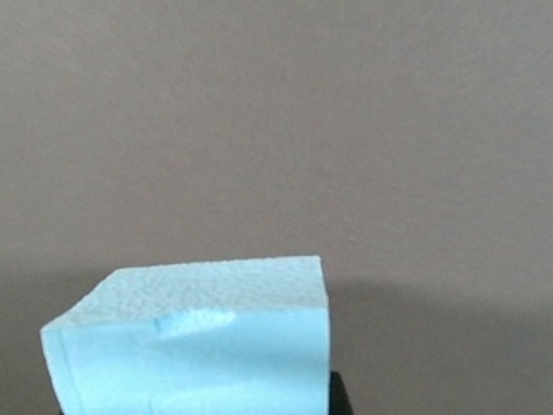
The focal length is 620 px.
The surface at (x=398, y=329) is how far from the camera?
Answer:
about 24.1 cm
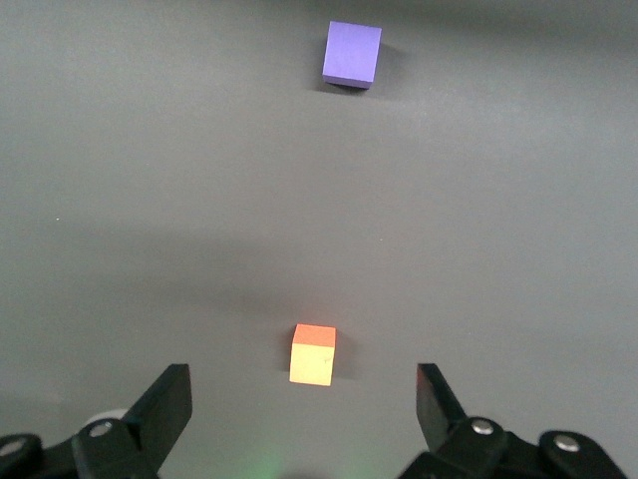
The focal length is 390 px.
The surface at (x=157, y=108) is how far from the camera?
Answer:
about 53.2 cm
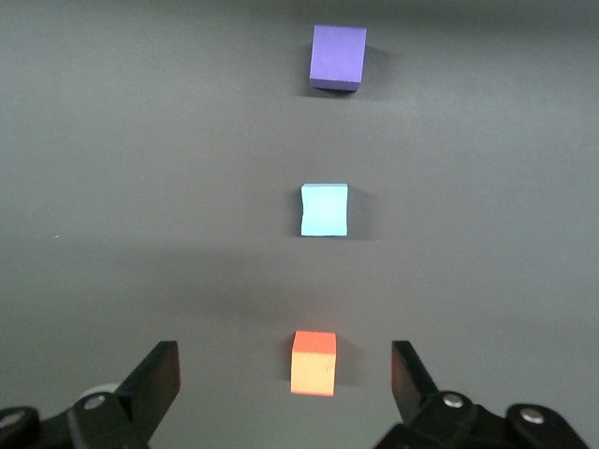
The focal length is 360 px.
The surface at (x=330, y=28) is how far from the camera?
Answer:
about 42.0 cm
